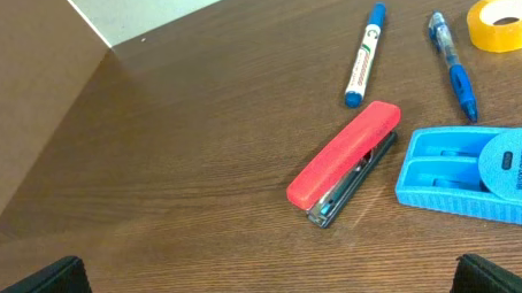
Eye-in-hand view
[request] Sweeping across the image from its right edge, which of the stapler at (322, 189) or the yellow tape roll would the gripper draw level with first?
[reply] The yellow tape roll
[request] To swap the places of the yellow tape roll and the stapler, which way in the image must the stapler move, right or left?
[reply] Right
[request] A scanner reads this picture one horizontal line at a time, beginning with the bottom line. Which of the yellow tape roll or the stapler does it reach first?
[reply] The stapler
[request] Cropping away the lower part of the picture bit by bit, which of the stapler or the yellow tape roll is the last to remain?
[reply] The yellow tape roll
